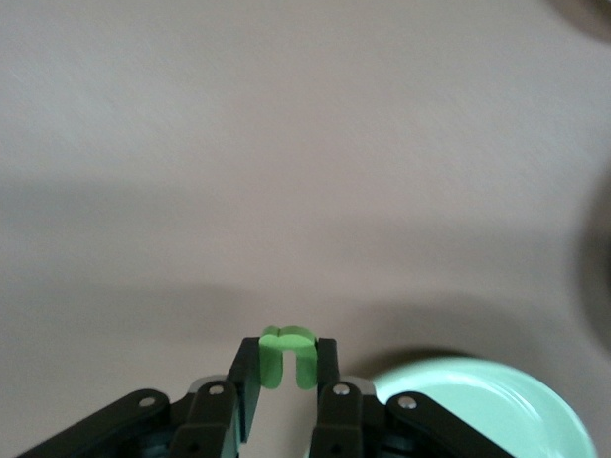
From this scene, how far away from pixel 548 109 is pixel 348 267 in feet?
0.534

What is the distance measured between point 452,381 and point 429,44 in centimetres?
22.0

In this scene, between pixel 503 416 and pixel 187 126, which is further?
pixel 503 416

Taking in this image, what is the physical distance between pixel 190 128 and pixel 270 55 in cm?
6.7

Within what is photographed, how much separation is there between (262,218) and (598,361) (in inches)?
10.05

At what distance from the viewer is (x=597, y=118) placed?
241 mm

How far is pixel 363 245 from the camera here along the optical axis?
0.830 feet

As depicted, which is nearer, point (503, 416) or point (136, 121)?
point (136, 121)

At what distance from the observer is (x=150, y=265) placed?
0.255 metres

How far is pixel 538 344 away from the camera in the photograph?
26.4 centimetres

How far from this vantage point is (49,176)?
24.5 cm

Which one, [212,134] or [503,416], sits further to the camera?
[503,416]

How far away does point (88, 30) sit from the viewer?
23.2cm

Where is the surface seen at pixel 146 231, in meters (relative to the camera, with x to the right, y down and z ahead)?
(-0.103, 0.002, 0.251)

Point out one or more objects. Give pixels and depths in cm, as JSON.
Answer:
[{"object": "small chunky green letter", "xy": [272, 363], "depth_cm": 15.3}]

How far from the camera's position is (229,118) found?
240mm

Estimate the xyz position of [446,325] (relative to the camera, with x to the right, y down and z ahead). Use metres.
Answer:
(0.097, 0.066, 0.261)

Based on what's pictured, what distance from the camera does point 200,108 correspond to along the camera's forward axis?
0.239m
